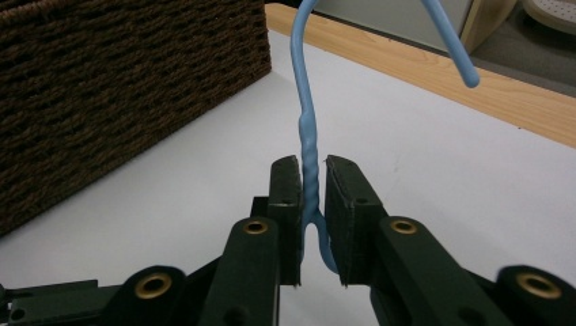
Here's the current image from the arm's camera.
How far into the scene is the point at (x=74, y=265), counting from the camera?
192 millimetres
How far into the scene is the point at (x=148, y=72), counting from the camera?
222 millimetres
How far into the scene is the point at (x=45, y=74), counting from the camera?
178 millimetres
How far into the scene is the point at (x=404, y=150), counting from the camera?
227 millimetres
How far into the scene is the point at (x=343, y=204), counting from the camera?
81 millimetres
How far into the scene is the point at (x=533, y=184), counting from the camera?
196 millimetres
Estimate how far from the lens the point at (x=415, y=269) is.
55 millimetres
